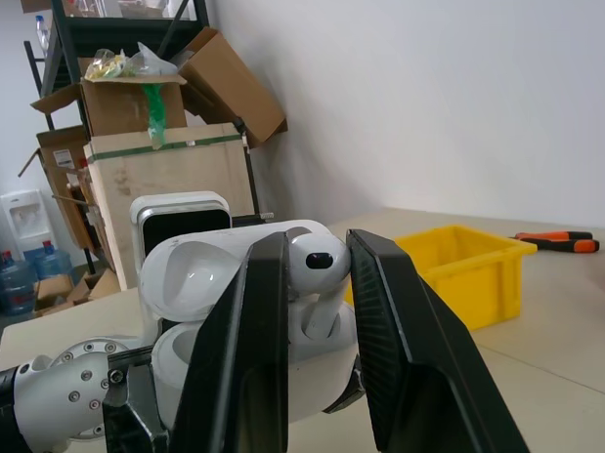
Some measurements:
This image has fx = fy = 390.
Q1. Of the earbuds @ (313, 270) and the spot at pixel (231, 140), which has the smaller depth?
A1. earbuds @ (313, 270)

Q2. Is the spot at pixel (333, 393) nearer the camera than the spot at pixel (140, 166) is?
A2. Yes

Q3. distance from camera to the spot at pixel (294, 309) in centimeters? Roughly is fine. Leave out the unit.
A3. 10

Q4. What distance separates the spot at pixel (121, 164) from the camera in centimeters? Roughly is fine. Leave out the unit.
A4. 100

